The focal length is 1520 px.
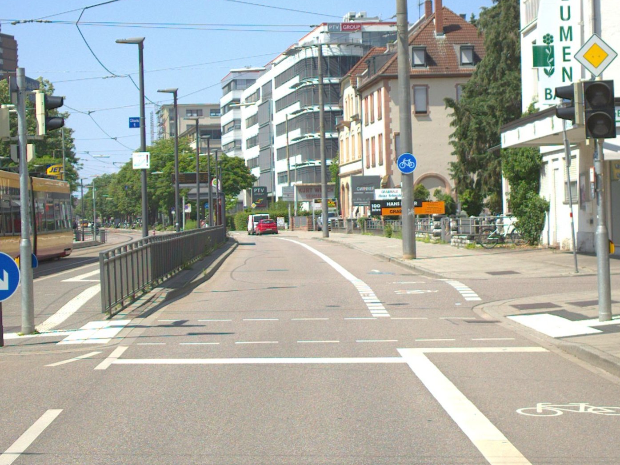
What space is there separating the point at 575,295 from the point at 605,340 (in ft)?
28.0

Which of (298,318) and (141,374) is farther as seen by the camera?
(298,318)

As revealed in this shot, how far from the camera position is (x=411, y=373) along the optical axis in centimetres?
1509

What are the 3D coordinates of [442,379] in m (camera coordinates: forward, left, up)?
(14.51, -1.26, -1.39)

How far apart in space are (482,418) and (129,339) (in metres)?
7.98

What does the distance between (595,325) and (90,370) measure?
7518 mm

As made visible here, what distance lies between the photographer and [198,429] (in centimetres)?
1118

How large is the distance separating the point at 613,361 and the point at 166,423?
17.6 ft

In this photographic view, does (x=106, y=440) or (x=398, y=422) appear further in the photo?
(x=398, y=422)

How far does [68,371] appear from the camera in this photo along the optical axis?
1537 centimetres

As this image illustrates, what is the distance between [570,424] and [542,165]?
126ft

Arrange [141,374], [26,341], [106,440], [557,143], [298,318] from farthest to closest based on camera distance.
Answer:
[557,143] → [298,318] → [26,341] → [141,374] → [106,440]

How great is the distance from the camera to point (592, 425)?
37.5 ft

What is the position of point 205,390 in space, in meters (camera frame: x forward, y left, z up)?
(13.63, 0.93, -1.41)

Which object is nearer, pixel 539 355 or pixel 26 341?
pixel 539 355

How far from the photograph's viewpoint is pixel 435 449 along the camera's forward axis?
1030 centimetres

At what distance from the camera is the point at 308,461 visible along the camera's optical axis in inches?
384

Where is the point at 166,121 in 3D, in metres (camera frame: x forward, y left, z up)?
(28.73, 2.72, 2.09)

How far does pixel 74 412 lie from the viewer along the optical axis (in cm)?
1207

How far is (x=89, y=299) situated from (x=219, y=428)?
14.8m

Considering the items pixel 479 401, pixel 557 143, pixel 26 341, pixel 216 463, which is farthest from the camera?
pixel 557 143

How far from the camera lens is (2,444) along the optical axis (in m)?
10.5

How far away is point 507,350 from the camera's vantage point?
57.5 feet
